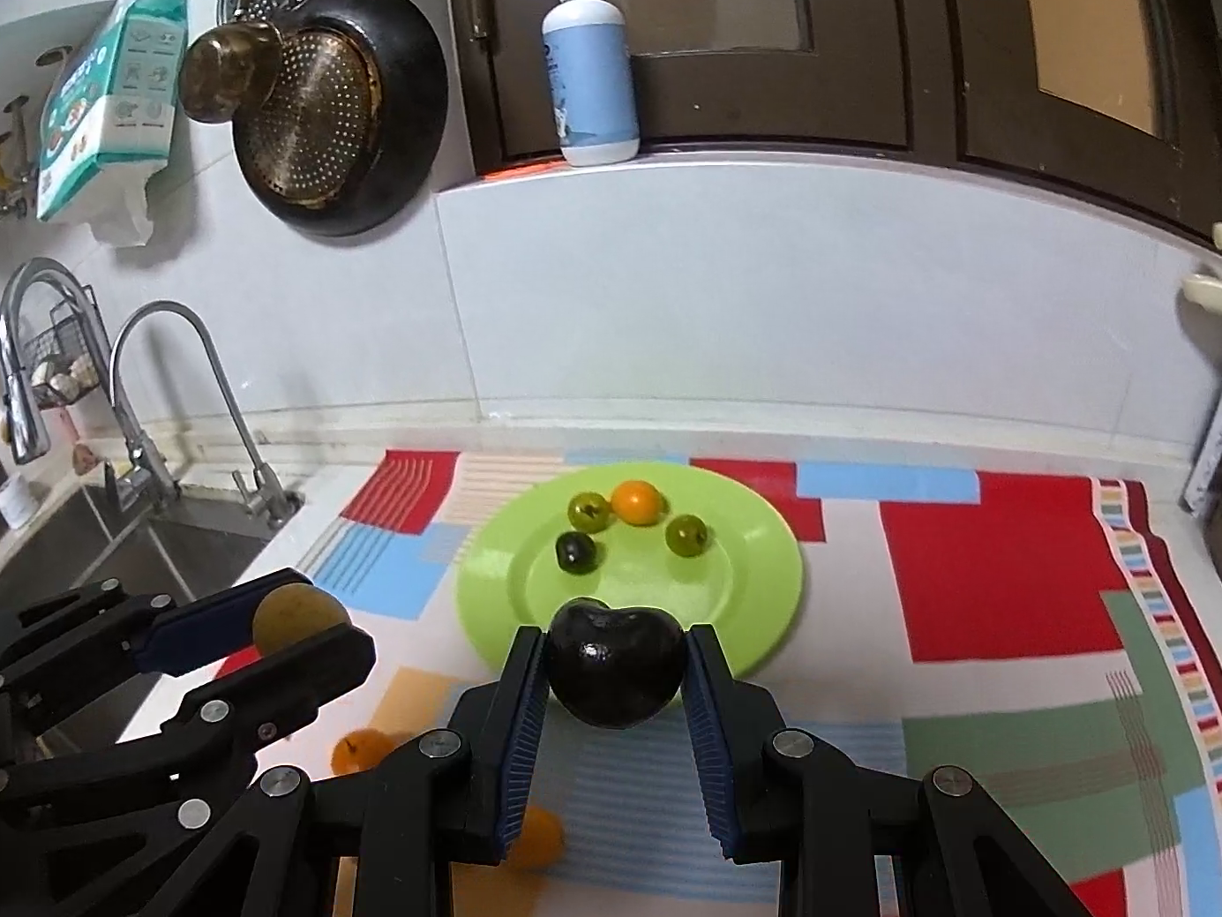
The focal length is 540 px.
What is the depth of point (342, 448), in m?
0.523
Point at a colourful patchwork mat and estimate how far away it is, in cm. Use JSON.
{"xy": [1004, 577], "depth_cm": 30.6}
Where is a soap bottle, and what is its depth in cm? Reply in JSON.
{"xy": [589, 65], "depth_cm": 28.8}
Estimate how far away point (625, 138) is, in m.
0.329
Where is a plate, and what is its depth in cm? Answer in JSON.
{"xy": [766, 586], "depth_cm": 31.8}
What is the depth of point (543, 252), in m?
0.377
